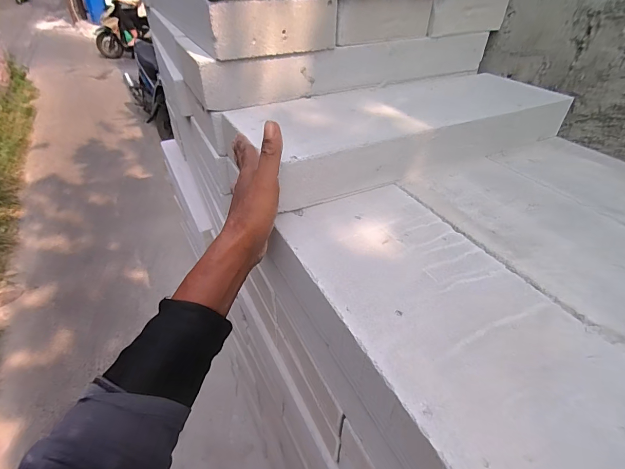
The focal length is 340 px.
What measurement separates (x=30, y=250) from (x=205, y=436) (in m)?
1.734

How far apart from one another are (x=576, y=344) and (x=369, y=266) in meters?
0.194

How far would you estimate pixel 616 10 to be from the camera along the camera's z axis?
1.732 feet

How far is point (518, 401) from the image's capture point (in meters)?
0.258

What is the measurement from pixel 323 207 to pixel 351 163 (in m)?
0.069

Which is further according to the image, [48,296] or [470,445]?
[48,296]

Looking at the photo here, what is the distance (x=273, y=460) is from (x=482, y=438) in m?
1.268

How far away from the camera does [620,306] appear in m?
0.324

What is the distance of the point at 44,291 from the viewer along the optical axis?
6.293 ft

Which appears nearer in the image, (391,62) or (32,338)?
(391,62)

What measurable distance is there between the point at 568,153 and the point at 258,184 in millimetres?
574

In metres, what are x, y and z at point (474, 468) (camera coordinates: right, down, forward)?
(0.107, 0.153, 0.223)

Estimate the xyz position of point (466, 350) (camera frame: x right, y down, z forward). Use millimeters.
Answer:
(133, 99, 290)

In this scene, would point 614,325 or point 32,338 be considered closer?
point 614,325

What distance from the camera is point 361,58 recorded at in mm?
586

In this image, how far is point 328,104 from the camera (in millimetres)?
547

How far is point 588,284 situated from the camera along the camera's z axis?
0.347 meters

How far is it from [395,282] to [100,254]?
2.226 meters

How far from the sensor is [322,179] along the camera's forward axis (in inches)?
17.11

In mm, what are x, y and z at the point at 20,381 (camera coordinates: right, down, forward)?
(-1376, 690, 1622)

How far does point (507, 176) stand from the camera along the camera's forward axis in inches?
20.50

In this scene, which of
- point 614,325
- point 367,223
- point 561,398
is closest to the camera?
point 561,398

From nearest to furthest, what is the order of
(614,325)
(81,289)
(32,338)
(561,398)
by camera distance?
1. (561,398)
2. (614,325)
3. (32,338)
4. (81,289)
